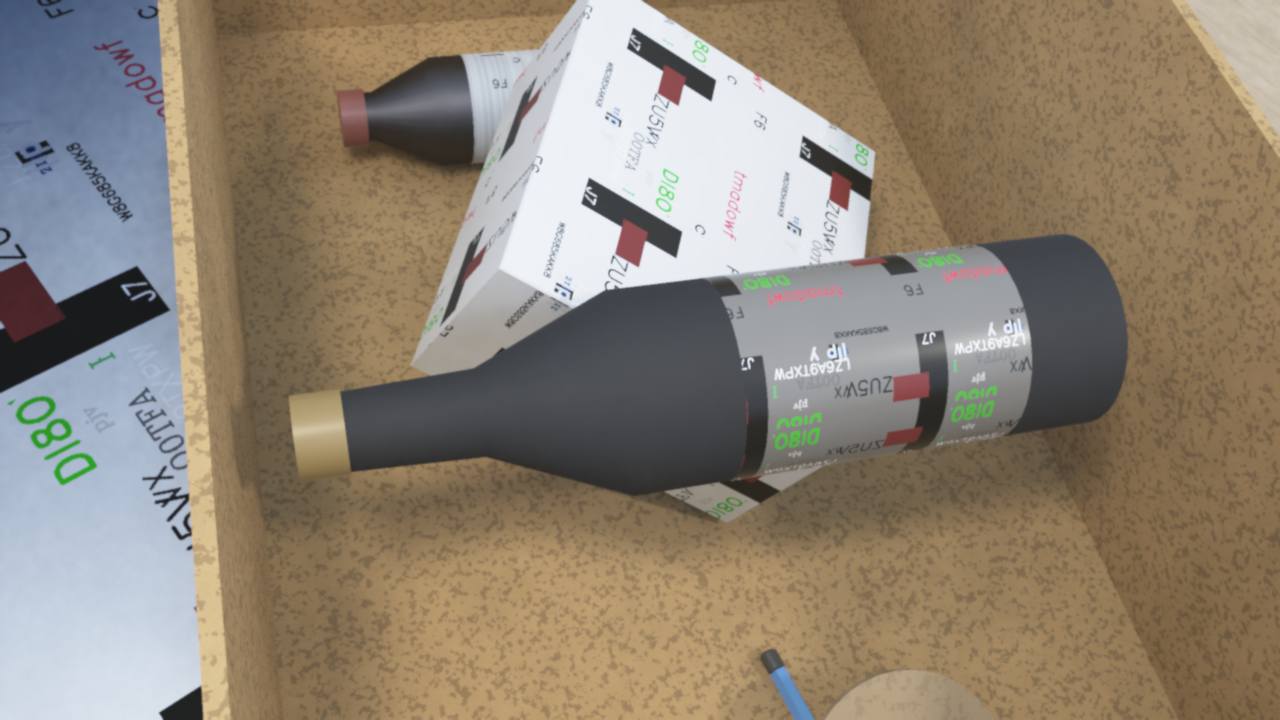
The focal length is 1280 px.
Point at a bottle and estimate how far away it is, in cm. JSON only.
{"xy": [760, 372], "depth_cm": 43.9}
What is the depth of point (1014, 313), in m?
0.463
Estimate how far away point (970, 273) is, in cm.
46.9
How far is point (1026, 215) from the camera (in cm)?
64.8
